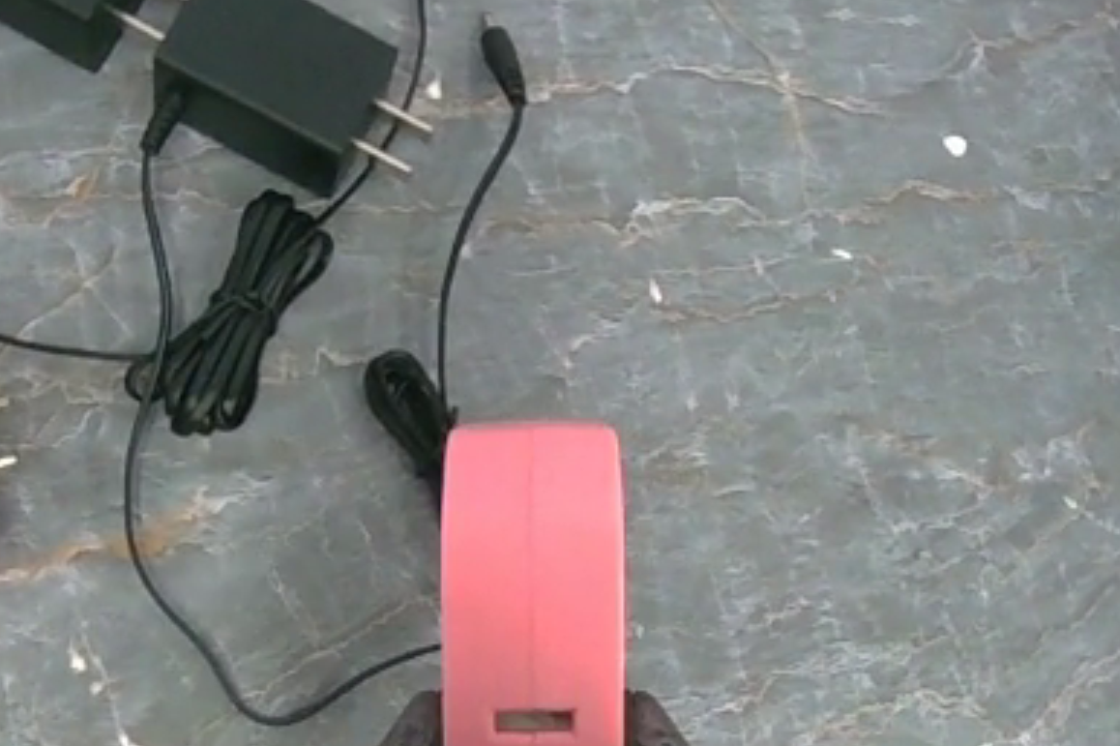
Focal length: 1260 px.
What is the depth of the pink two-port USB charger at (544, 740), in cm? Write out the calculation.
True span ~ 1.6 cm
Opposite edges: (442, 740), (625, 740)
Apparent span = 625 - 442 = 183 px
Depth = focal length * true span / apparent span = 1260 * 1.6 / 183 = 11.0 cm
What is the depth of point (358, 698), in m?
0.304
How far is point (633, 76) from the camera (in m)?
0.348
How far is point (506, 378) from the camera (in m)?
0.326
